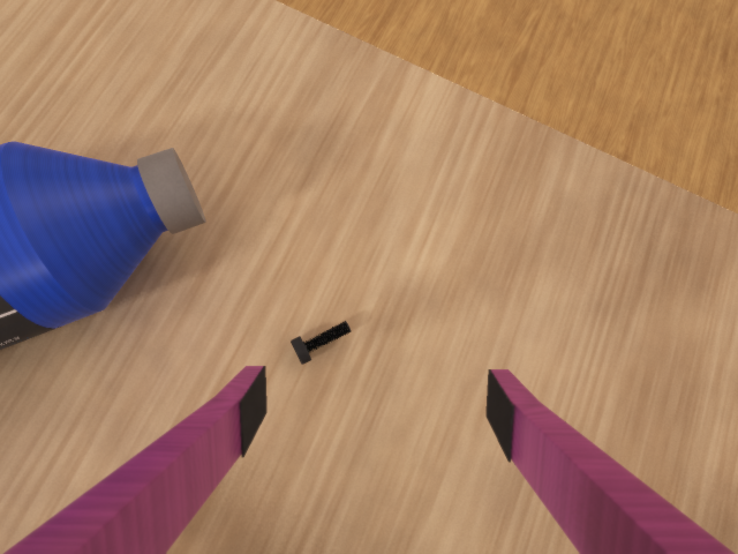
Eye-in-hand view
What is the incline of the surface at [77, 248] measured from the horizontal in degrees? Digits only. 53
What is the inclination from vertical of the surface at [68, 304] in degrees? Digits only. 16
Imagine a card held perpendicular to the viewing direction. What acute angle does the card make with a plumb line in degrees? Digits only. 74
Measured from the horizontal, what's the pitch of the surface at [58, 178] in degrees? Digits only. 34
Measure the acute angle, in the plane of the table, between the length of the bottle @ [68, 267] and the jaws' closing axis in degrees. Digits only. 25
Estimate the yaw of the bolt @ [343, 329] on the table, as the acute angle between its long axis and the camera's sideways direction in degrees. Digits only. 28
